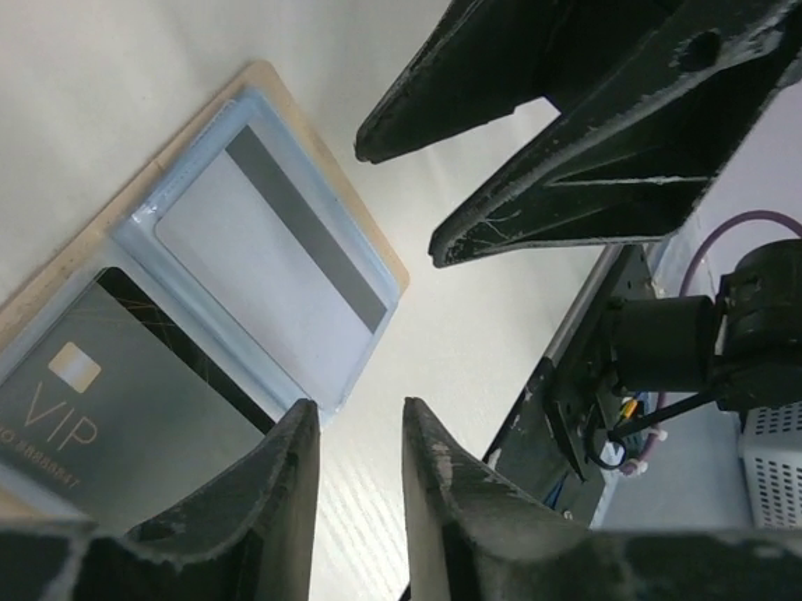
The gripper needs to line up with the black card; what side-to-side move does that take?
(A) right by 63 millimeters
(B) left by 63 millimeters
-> (B)
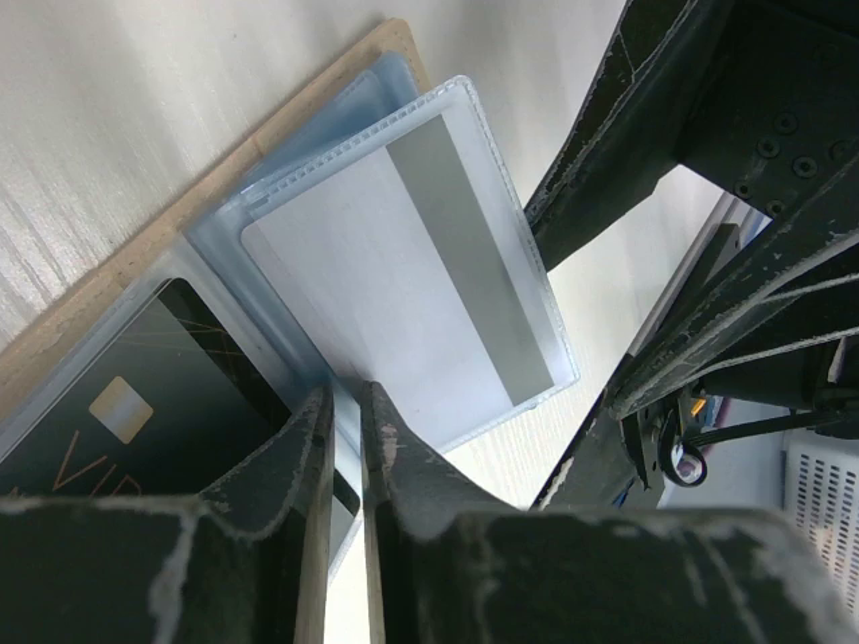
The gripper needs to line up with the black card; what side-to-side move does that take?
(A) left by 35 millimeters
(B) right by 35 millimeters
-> (A)
